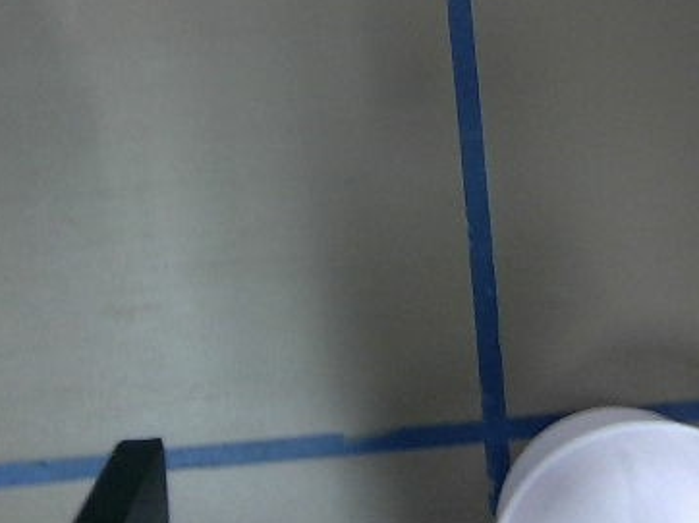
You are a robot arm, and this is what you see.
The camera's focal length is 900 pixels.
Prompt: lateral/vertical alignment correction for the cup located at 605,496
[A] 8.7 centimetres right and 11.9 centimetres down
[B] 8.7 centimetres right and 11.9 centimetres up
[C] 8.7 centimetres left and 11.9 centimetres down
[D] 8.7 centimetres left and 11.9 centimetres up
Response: [A] 8.7 centimetres right and 11.9 centimetres down

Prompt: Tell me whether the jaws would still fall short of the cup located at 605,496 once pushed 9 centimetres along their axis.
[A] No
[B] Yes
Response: [B] Yes

